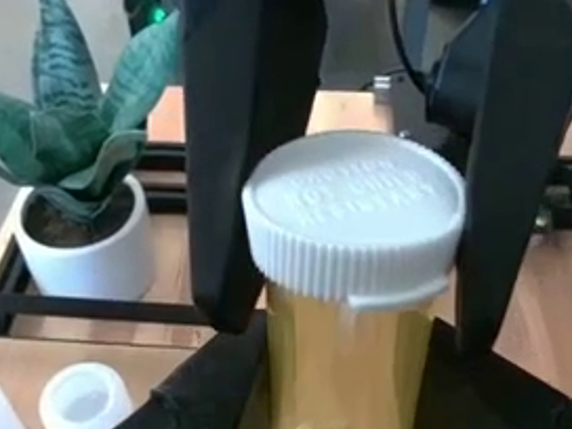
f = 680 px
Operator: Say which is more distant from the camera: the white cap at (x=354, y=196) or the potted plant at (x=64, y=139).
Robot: potted plant
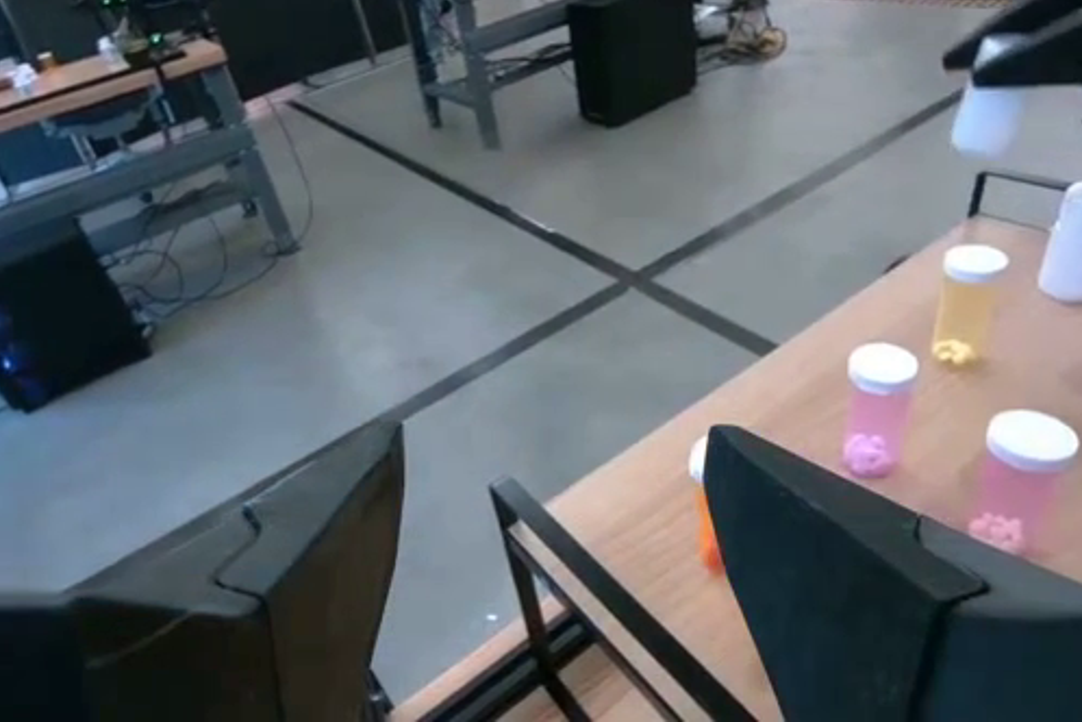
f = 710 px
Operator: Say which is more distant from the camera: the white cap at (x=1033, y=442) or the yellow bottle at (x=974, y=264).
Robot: yellow bottle
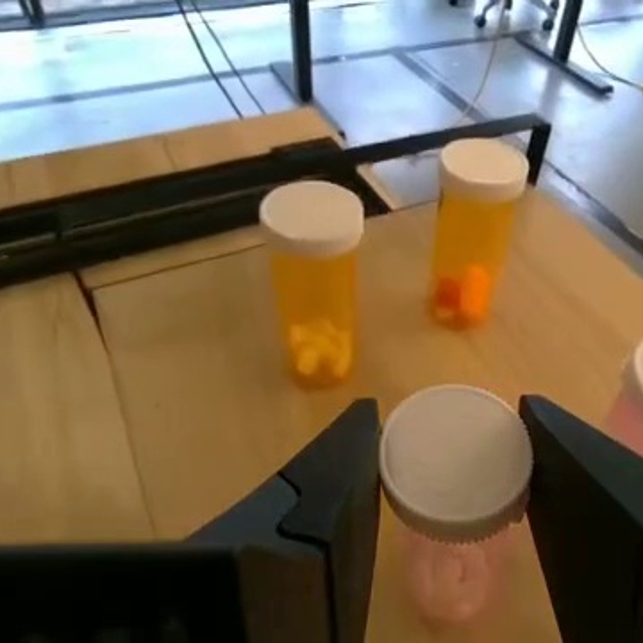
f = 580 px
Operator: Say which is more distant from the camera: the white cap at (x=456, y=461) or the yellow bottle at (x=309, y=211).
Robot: yellow bottle
